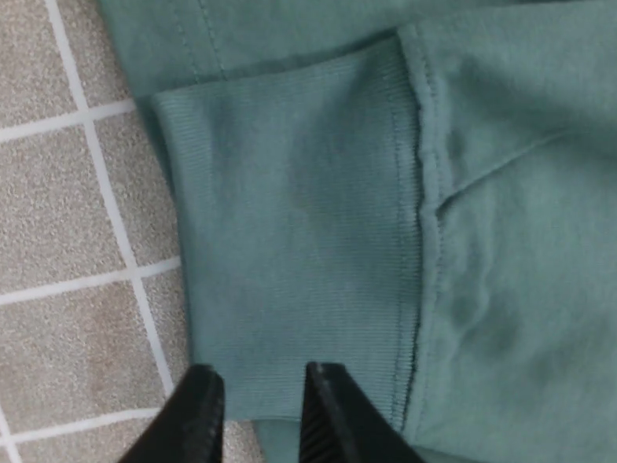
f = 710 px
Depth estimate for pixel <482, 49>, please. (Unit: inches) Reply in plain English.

Around 6.2 in.

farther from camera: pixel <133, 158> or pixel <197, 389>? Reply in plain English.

Pixel <133, 158> is the more distant one.

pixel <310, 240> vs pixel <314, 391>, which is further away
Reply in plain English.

I'd go with pixel <310, 240>.

